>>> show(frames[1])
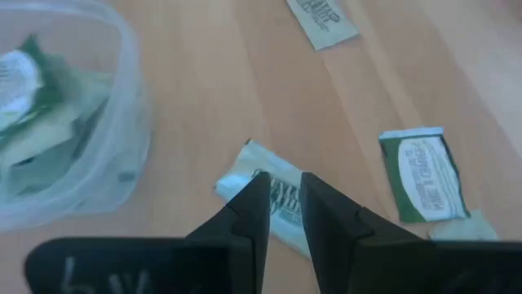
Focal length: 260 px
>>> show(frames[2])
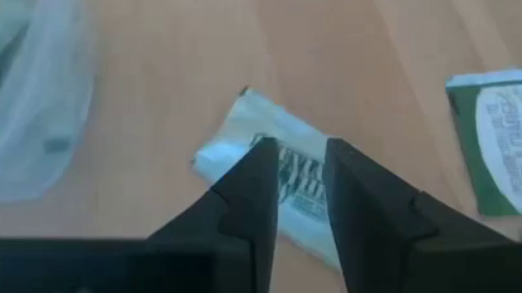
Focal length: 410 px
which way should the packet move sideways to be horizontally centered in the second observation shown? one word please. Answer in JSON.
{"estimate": "left"}

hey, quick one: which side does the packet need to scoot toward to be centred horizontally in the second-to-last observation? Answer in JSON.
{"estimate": "left"}

